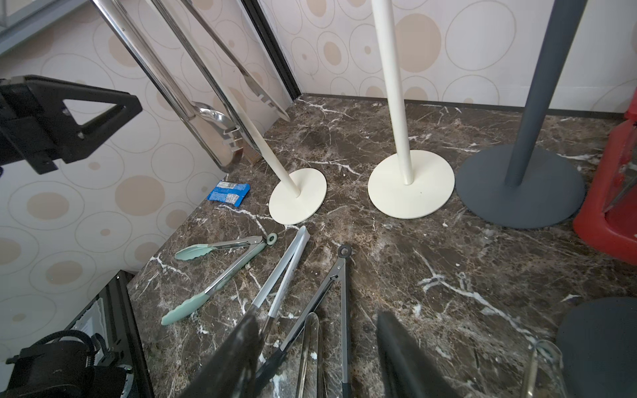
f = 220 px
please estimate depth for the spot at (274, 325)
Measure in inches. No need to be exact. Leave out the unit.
14
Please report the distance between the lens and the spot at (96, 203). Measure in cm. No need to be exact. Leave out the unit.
53
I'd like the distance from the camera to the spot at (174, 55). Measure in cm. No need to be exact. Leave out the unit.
55
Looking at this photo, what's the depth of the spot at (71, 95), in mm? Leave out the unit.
207
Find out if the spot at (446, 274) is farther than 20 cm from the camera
Yes
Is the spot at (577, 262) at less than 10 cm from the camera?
No
